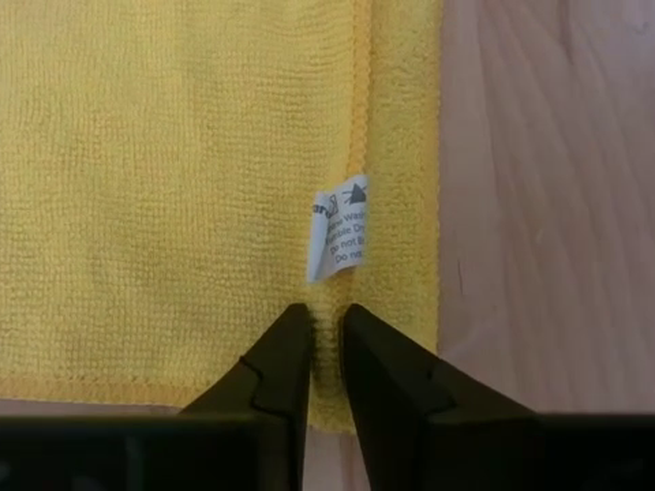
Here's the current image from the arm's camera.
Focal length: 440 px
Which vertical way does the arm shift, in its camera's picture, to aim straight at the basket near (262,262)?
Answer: Can't see any basket
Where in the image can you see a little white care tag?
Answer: (340,227)
